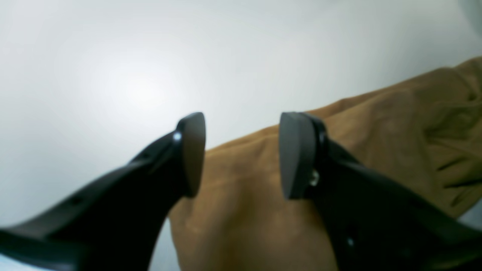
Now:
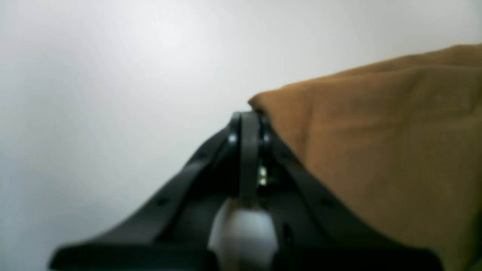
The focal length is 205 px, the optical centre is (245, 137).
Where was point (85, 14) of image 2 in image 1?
[87, 164]
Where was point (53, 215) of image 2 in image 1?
out of view
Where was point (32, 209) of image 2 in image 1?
out of view
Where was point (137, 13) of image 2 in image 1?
[116, 156]
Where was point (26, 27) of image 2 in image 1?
[55, 179]
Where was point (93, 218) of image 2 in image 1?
out of view
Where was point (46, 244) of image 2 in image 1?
out of view
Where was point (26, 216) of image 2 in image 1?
out of view
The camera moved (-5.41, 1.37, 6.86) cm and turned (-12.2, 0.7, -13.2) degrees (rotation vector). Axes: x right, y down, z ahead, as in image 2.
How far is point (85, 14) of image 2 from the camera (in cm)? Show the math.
In image 1: (87, 164)
Lens distortion: small
Without the rotation = (87, 164) rotated by (12.2, -0.7, 13.2) degrees = (84, 83)
Parallax in y = 83 - 14 = 69 px
Pixels from centre = 83 - 137 = -54 px
Depth = (focal length · move down - pixels from centre · move ahead) / parallax = (205 · 1.37 - (-54) · 6.86) / 69 = (280.85 - (-370.44)) / 69 = 651.29 / 69 = 9.4 cm
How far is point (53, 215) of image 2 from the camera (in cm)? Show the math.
In image 1: out of view, so can't triangulate
Estimated depth ≈ 9.4 cm
